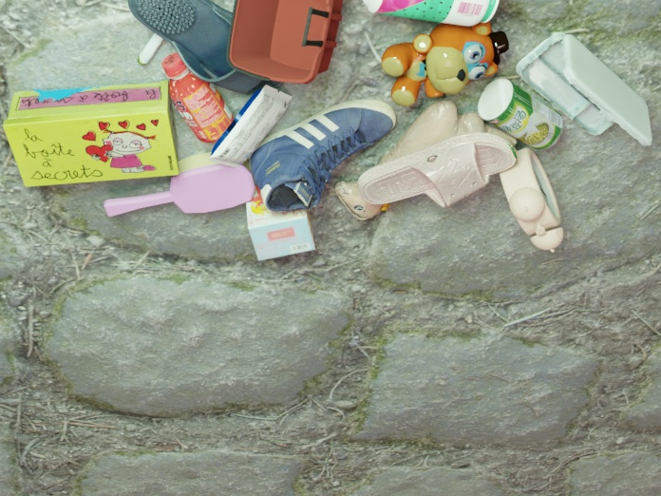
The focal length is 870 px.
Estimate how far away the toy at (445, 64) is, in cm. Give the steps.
Opposite edges: (386, 74), (506, 35)
Actual size ≈ 17.5 cm
Size in pixels = √((506 - 386)² + (74 - 35)²) = 126 px
Distance = focal length · actual size / size in pixels = 870 · 17.5 / 126 = 120.8 cm
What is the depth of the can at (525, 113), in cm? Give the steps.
Opposite edges: (483, 91), (559, 137)
Actual size ≈ 13.3 cm
Size in pixels = √((559 - 483)² + (137 - 91)²) = 89 px
Distance = focal length · actual size / size in pixels = 870 · 13.3 / 89 = 130.0 cm
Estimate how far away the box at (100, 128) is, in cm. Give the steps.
Opposite edges: (7, 140), (172, 127)
Actual size ≈ 23.3 cm
Size in pixels = √((172 - 7)² + (140 - 127)²) = 166 px
Distance = focal length · actual size / size in pixels = 870 · 23.3 / 166 = 122.1 cm
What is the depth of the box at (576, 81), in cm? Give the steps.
Opposite edges: (536, 45), (647, 145)
Actual size ≈ 22.1 cm
Size in pixels = √((647 - 536)² + (145 - 45)²) = 149 px
Distance = focal length · actual size / size in pixels = 870 · 22.1 / 149 = 129.0 cm
